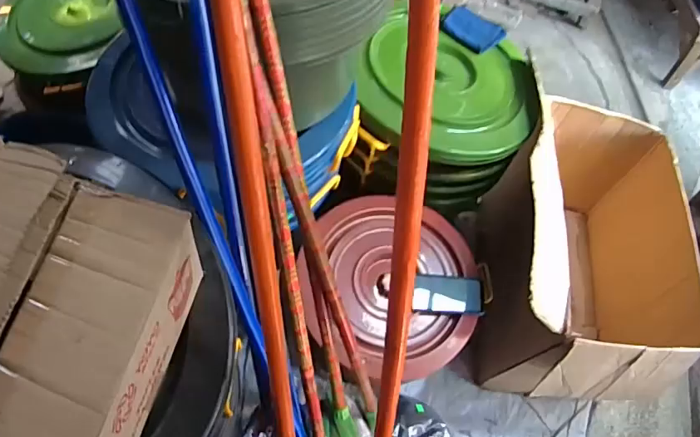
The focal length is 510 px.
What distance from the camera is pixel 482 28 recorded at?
121.9 cm

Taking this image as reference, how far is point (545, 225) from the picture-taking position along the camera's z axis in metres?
0.999

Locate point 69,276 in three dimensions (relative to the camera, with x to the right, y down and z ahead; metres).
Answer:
(-0.234, 0.055, 0.386)

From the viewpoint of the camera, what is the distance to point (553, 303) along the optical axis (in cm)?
100.1

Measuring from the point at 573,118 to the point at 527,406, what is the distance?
0.882m

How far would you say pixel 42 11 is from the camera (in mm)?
1041

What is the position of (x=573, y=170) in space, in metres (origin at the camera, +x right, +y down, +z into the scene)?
(0.777, -0.142, 1.649)

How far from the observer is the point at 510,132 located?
1107 millimetres

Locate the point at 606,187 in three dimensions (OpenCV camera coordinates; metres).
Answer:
(0.908, -0.080, 1.643)

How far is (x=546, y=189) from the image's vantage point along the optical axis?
1058 millimetres

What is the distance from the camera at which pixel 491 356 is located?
138.4cm

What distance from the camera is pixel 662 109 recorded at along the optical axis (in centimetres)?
232.3

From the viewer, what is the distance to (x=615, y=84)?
2.394m
